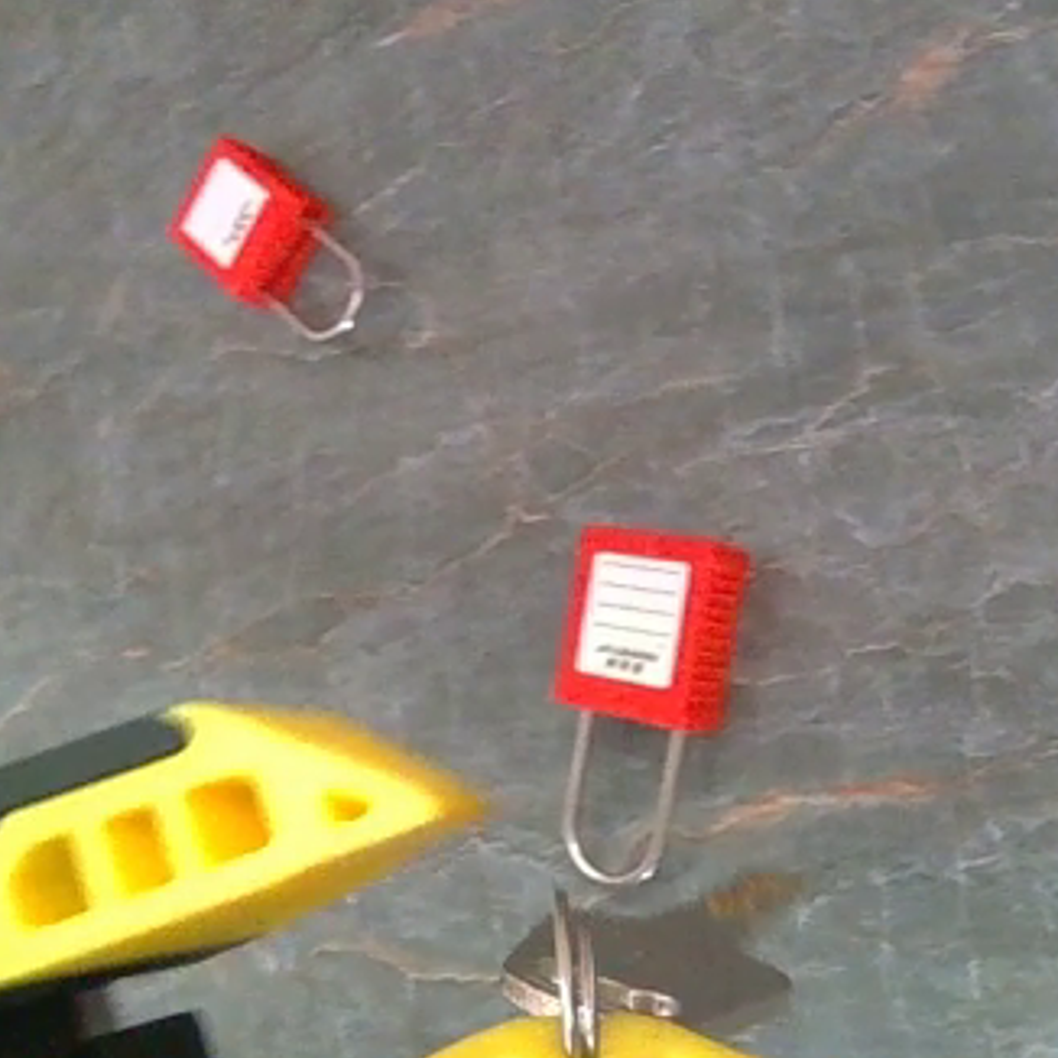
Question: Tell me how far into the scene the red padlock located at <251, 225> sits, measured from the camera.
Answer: 15.6 inches.

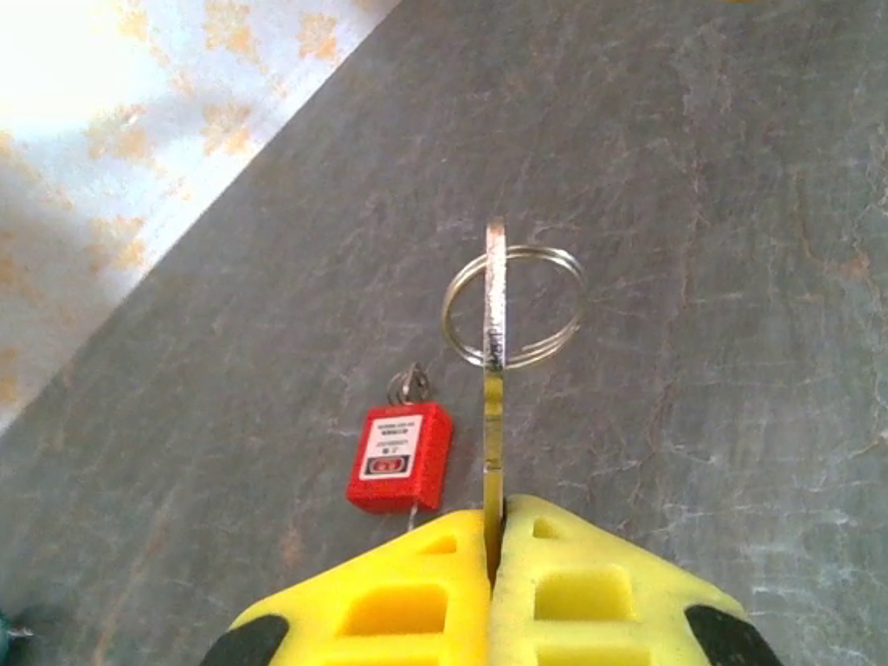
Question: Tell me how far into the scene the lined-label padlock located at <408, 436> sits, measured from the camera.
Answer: 11.3 inches.

